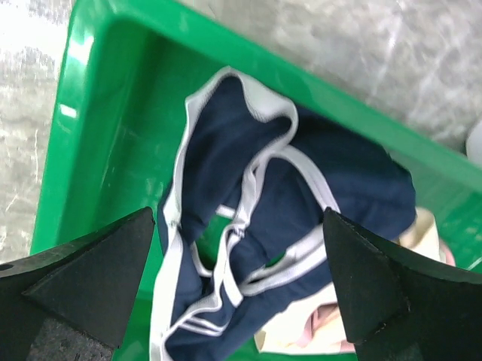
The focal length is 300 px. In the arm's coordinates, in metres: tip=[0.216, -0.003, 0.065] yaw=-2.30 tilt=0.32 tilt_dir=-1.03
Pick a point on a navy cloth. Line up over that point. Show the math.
Navy cloth: pixel (372, 188)
Spot straight below the gripper: (232, 173)
Offset right in the image ~ 0.075 m
Offset up in the image ~ 0.004 m
Image right, in the arm's axes = (cos(yaw), sin(yaw)) = (cos(-2.30), sin(-2.30)) = (-0.666, -0.746)
Image up, in the arm's axes = (-sin(yaw), cos(yaw)) = (0.746, -0.666)
Move = offset right * image right + offset up * image up = 0.075 * (-0.666, -0.746) + 0.004 * (0.746, -0.666) = (-0.047, -0.059) m
New position = tip + move = (0.216, -0.003) + (-0.047, -0.059) = (0.169, -0.062) m
Length of the move = sqrt((-0.047)**2 + (-0.059)**2) = 0.075 m
Already lined up (within 0.02 m)? 0.075 >= 0.02, so no
